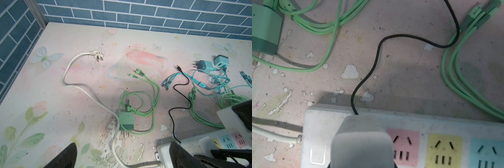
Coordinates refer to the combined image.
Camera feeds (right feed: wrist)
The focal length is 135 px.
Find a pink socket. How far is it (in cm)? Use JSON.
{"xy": [404, 149], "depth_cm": 12.8}
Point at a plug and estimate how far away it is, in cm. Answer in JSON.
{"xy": [362, 149], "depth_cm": 6.3}
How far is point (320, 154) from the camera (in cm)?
13.5
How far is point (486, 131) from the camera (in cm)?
12.9
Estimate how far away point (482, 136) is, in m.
0.129
